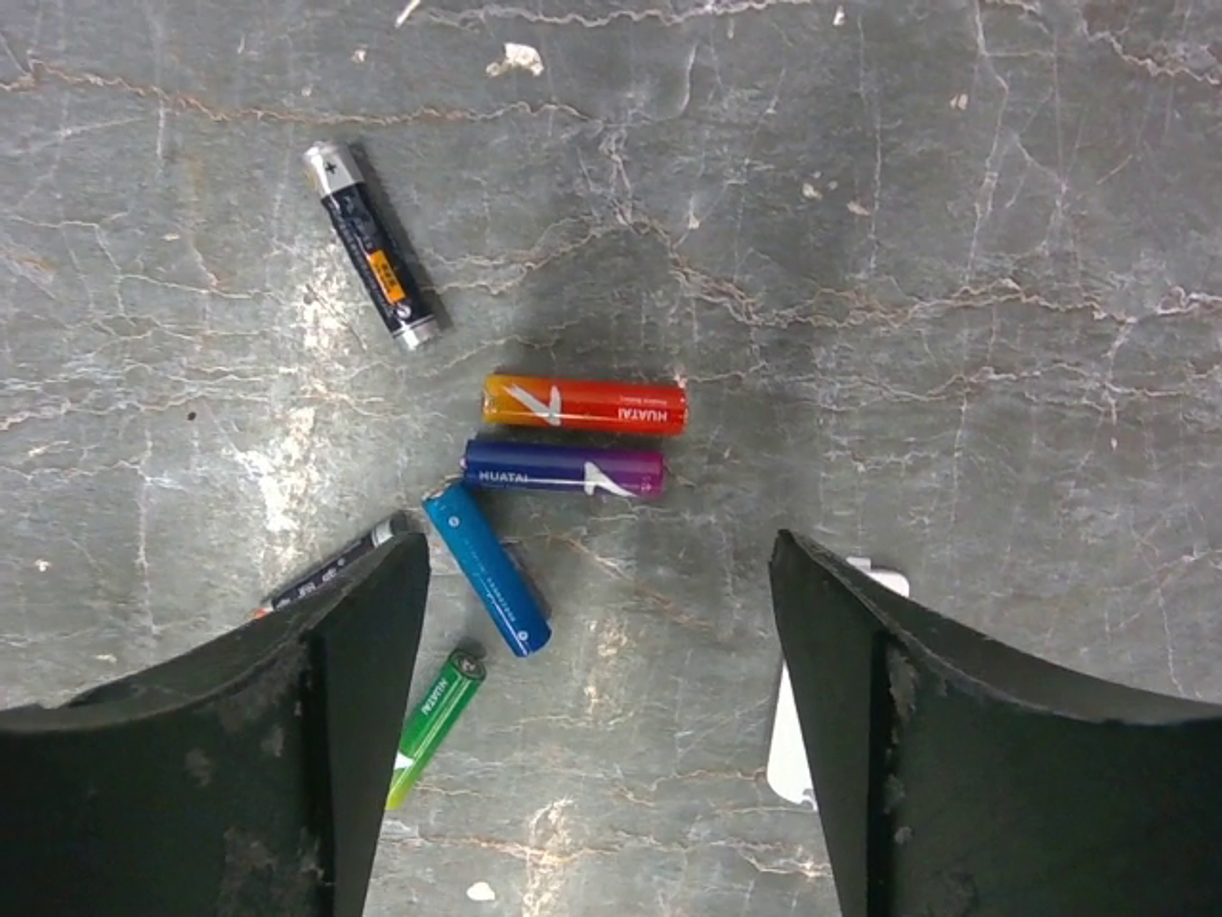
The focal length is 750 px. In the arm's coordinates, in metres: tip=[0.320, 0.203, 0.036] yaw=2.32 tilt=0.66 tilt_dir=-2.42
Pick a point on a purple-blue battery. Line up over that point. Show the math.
Purple-blue battery: pixel (631, 472)
Where the gripper would land: (594, 516)
Error right in the image ≈ 0.007 m
Error up in the image ≈ 0.012 m
Image right, in the arm's axes = (cos(yaw), sin(yaw)) = (cos(2.32), sin(2.32)) = (-0.681, 0.732)
Image up, in the arm's axes = (-sin(yaw), cos(yaw)) = (-0.732, -0.681)
Move = error right · image right + error up · image up = 0.007 · (-0.681, 0.732) + 0.012 · (-0.732, -0.681) = (-0.014, -0.003) m
Goal = tip + move = (0.320, 0.203) + (-0.014, -0.003) = (0.306, 0.200) m
Distance to move = √((-0.014)² + (-0.003)²) = 0.014 m
Lined up before the move (within 0.02 m)? 0.014 < 0.02, so yes
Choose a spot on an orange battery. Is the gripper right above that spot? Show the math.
Orange battery: pixel (516, 400)
Where the gripper would land: (594, 516)
Error right in the image ≈ -0.016 m
Error up in the image ≈ 0.028 m
Image right, in the arm's axes = (cos(yaw), sin(yaw)) = (cos(2.32), sin(2.32)) = (-0.681, 0.732)
Image up, in the arm's axes = (-sin(yaw), cos(yaw)) = (-0.732, -0.681)
Move = error right · image right + error up · image up = -0.016 · (-0.681, 0.732) + 0.028 · (-0.732, -0.681) = (-0.010, -0.031) m
Goal = tip + move = (0.320, 0.203) + (-0.010, -0.031) = (0.310, 0.172) m
Distance to move = √((-0.010)² + (-0.031)²) = 0.033 m
Lined up (within 0.02 m)? 0.033 ≥ 0.02, so no
